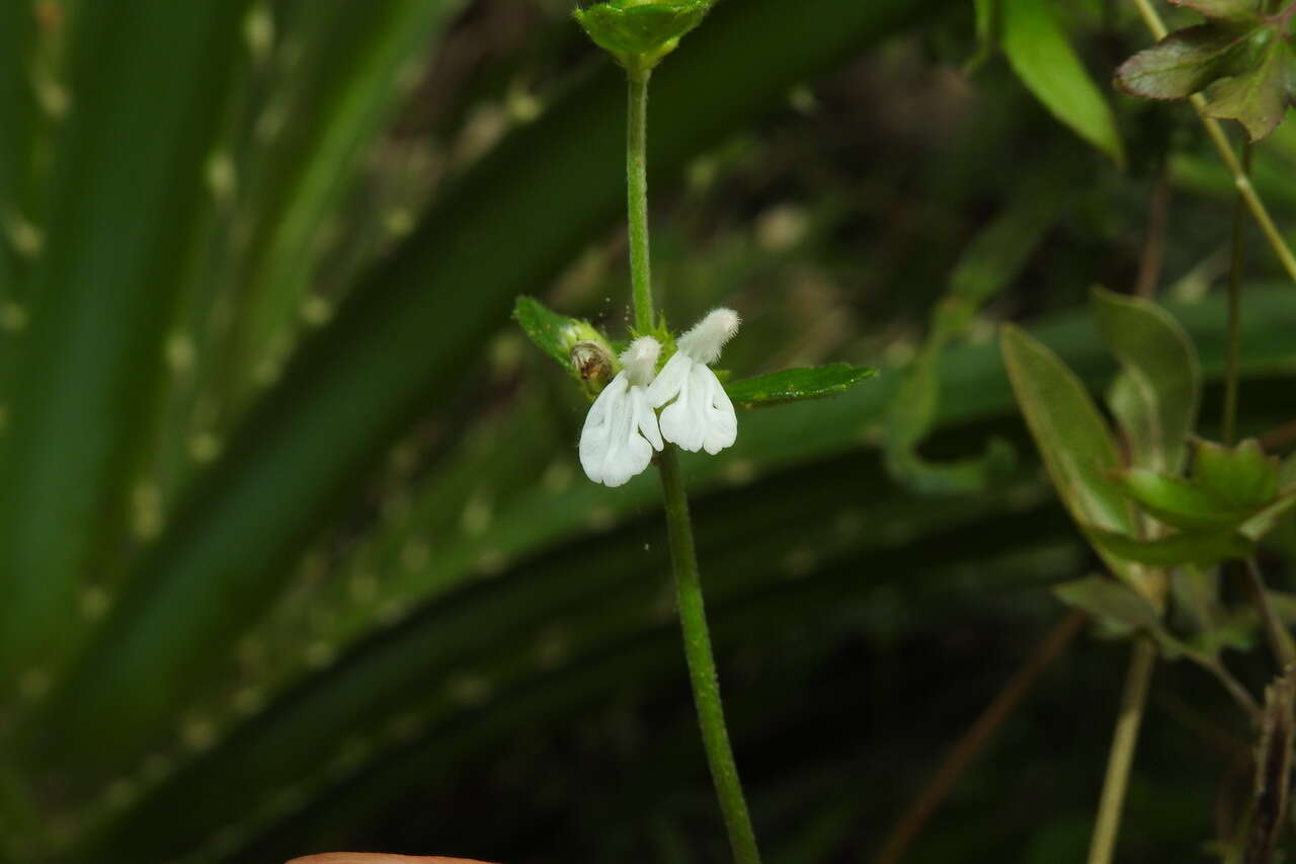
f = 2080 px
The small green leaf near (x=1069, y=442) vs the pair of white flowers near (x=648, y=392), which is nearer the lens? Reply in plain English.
The pair of white flowers is the nearer one.
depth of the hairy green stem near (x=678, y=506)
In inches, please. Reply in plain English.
I'd say 7.5in.
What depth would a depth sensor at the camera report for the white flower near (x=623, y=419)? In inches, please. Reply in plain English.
Depth: 7.3in.
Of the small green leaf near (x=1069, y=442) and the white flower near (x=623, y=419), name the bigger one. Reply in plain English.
It's the small green leaf.
